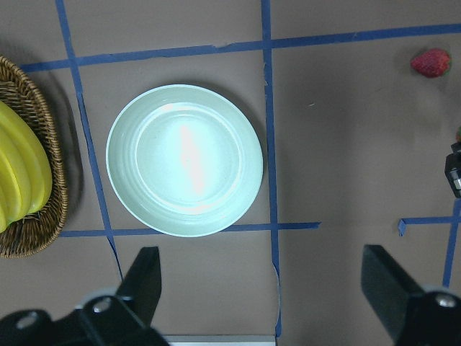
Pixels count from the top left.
If you start at the mint-green plate at 184,156 and move toward the strawberry at 433,64 in the picture, do you go down or up?
Answer:
up
Left or right: which lateral move takes the gripper toward the strawberry at 433,64?
Answer:
right
Considering only the image, should the mint-green plate at 184,156 be slid left or right to align with the gripper?
Answer:
right
would the gripper's fingertips end up short of the strawberry at 433,64 after going 0.36 m forward?
Answer:
no
